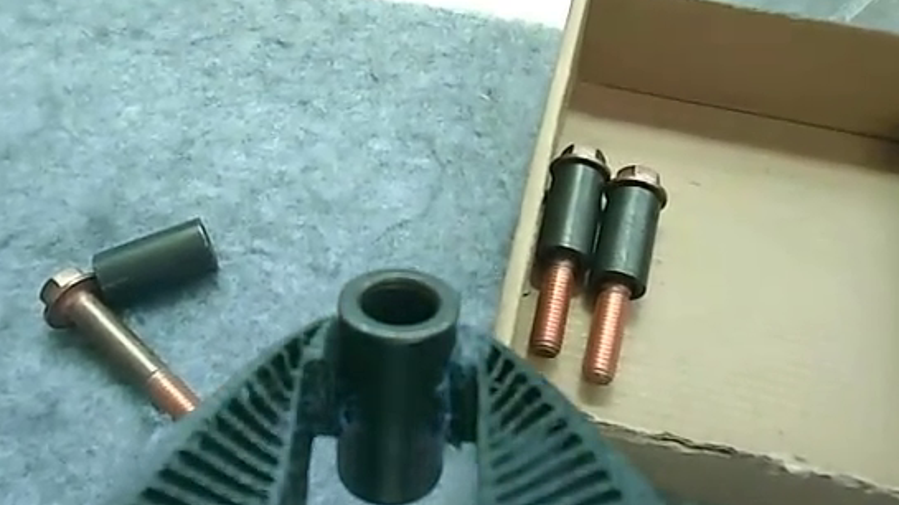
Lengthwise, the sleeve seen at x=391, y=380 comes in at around 3.9 centimetres.
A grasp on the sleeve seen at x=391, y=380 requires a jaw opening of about 1.7 centimetres.
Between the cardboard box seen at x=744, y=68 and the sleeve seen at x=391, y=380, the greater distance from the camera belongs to the cardboard box.
